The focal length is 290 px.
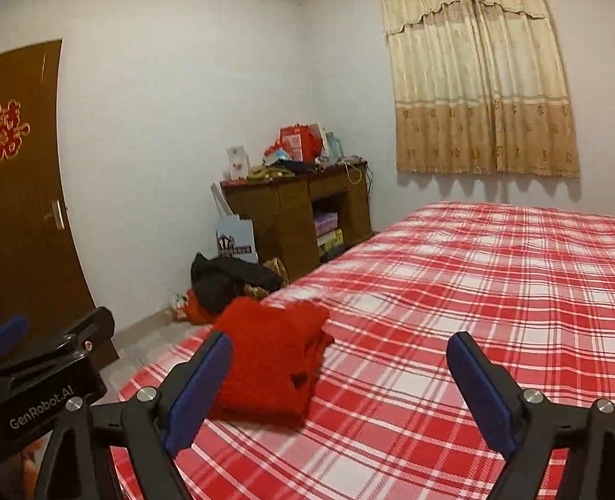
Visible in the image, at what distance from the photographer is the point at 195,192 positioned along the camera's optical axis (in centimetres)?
197.6

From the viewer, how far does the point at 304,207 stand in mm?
1991

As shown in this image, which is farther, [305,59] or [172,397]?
[305,59]

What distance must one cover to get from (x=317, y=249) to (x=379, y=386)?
5.920 ft

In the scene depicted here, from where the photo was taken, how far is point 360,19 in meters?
2.01

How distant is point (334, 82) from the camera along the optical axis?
243.2 cm

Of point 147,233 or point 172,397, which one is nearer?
point 172,397

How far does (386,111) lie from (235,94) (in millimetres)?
1260

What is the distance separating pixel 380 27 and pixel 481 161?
1.47 m

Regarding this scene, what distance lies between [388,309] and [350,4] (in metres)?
2.85

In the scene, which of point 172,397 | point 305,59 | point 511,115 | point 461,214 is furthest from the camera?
point 305,59

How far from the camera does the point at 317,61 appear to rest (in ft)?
8.11

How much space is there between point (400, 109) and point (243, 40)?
4.832ft

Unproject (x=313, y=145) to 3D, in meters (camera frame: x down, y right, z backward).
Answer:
(-0.892, 0.038, -2.377)

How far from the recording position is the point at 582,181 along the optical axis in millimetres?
1276

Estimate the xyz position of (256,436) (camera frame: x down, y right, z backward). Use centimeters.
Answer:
(23.6, -7.1, -31.0)

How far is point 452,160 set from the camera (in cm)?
190.9

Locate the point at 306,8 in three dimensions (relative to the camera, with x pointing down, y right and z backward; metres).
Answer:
(-2.567, -0.093, -2.303)

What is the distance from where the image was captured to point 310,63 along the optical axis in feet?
8.27

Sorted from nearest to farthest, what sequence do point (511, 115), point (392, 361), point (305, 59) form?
1. point (392, 361)
2. point (511, 115)
3. point (305, 59)

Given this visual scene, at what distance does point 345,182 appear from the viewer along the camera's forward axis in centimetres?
228.8

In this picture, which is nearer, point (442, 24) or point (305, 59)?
point (442, 24)

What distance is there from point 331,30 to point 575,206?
8.622ft
